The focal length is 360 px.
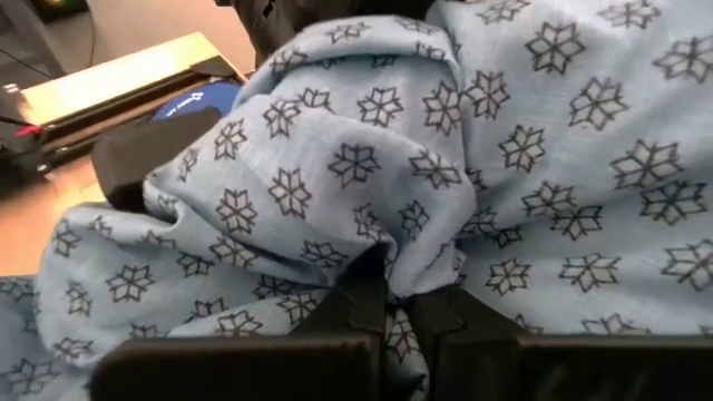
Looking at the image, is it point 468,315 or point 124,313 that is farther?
point 124,313

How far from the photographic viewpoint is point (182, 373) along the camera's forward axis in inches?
1.33

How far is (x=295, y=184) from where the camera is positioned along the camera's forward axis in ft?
0.25

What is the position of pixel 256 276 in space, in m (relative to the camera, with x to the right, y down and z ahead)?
(-0.025, 0.020, 0.093)

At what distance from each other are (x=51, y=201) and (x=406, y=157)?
0.59 metres

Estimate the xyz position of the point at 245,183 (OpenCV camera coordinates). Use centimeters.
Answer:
(-2.4, -0.3, 8.0)

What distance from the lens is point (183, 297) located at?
0.310ft

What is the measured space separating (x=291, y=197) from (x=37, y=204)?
1.893 feet

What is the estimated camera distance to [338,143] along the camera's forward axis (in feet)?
0.24

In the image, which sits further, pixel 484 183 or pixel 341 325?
pixel 484 183

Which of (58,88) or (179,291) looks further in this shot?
(58,88)

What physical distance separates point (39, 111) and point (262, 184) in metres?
0.65

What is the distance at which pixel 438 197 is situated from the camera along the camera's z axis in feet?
0.25

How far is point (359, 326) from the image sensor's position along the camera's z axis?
0.198 feet

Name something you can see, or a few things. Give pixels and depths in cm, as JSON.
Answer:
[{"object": "cloth", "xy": [418, 243], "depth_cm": 7.9}]

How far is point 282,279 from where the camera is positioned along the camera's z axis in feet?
0.30

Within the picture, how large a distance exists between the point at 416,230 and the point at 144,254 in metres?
0.07

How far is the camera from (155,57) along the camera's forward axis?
0.62 metres
